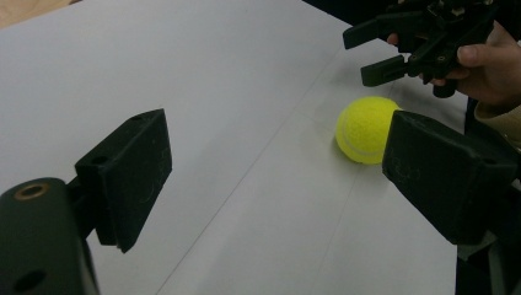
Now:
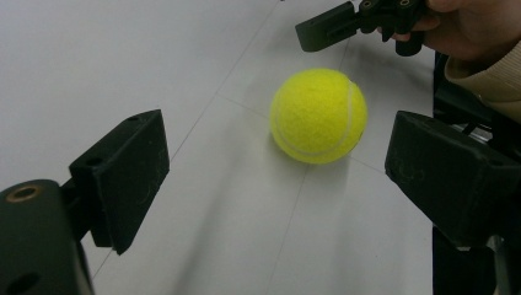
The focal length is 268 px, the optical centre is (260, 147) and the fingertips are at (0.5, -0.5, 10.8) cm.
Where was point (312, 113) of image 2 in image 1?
[371, 124]
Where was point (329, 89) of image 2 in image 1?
[384, 109]
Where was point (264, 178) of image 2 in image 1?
[328, 171]
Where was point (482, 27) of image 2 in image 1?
[503, 80]
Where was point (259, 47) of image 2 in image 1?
[325, 80]
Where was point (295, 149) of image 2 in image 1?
[355, 149]
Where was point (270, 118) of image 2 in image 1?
[336, 129]
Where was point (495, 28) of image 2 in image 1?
[513, 82]
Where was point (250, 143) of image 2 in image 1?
[318, 146]
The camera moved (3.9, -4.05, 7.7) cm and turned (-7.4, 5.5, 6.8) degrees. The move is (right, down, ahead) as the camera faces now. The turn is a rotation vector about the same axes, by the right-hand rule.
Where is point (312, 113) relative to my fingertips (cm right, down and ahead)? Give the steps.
In image 1: (371, 124)
Lens distortion: small
Corrected for the turn = (371, 124) rotated by (7.4, -5.5, -6.8) degrees = (339, 79)
Disparity in y = 79 - 113 = -34 px
Pixels from centre = 79 - 147 = -68 px
Depth = (focal length * move down - pixels from centre * move ahead) / disparity = (268 * (-4.05) - (-68) * 7.7) / (-34) = (-1085.4 - (-523.6)) / (-34) = -561.8 / (-34) = 16.5 cm
Right of the camera = (x - centre x) * depth / focal length = (312 - 260) * 16.5 / 268 = 3.2 cm
Down from the camera = (y - centre y) * depth / focal length = (113 - 147) * 16.5 / 268 = -2.1 cm
From the fingertips = (right, down, depth) - fingertips = (3.2, -2.1, 16.5) - (0.5, -0.5, 10.8) = (2.7, -1.6, 5.7) cm
Is that point where the fingertips would close? no
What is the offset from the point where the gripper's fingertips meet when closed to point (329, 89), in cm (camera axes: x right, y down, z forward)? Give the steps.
In image 1: (384, 109)
Lens distortion: small
Corrected for the turn = (384, 109) rotated by (7.4, -5.5, -6.8) degrees = (350, 62)
Disparity in y = 62 - 89 = -27 px
Pixels from centre = 62 - 147 = -85 px
Depth = (focal length * move down - pixels from centre * move ahead) / disparity = (268 * (-4.05) - (-85) * 7.7) / (-27) = (-1085.4 - (-654.5)) / (-27) = -430.9 / (-27) = 16.0 cm
Right of the camera = (x - centre x) * depth / focal length = (329 - 260) * 16.0 / 268 = 4.1 cm
Down from the camera = (y - centre y) * depth / focal length = (89 - 147) * 16.0 / 268 = -3.5 cm
From the fingertips = (right, down, depth) - fingertips = (4.1, -3.5, 16.0) - (0.5, -0.5, 10.8) = (3.6, -3.0, 5.2) cm
Is that point where the fingertips would close? no
